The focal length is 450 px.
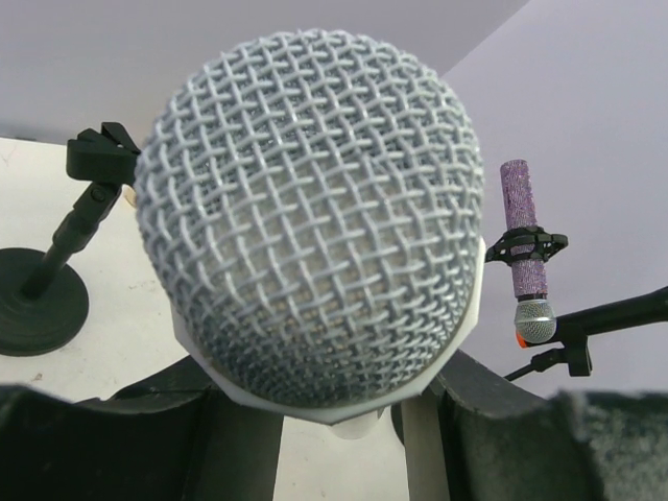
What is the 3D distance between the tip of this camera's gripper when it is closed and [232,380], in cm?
8.1

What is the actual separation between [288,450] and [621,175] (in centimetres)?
69.3

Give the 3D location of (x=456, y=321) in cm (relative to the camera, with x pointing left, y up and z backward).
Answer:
(-2.0, -1.2, -7.3)

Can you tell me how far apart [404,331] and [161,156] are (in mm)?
43

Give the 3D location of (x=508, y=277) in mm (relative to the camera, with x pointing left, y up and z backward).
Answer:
(-343, -52, -866)

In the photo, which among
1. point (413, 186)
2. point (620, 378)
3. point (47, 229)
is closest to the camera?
point (413, 186)

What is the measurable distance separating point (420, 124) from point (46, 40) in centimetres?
52.6

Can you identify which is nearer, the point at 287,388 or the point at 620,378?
the point at 287,388

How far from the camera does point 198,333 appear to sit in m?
0.067

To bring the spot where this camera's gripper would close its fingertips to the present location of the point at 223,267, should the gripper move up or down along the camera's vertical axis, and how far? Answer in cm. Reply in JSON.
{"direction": "up", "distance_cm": 1.6}

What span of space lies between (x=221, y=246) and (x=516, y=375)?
2.293 feet

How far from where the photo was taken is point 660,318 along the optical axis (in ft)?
1.724

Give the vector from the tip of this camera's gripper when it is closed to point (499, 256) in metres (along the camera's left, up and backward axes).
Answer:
(-0.213, 0.011, -0.428)

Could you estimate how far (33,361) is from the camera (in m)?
0.424

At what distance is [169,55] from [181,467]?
0.575m

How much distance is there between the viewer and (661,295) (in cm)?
52.4

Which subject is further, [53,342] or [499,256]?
[499,256]

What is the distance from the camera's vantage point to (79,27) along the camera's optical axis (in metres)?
0.463

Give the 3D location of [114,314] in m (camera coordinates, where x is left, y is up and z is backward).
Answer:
(0.239, -0.070, -0.504)

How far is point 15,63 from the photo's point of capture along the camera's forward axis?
46.5 cm

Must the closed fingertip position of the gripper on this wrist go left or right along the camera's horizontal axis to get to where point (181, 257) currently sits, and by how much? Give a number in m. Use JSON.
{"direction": "left", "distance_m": 0.025}

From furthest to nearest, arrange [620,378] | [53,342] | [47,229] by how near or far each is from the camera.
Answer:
[620,378] > [47,229] > [53,342]

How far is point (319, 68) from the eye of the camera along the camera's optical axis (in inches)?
2.54

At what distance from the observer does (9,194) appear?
0.495 metres

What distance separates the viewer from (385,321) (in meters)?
0.064

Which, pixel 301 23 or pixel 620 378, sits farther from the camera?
pixel 620 378

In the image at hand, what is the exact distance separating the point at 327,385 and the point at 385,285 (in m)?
0.019
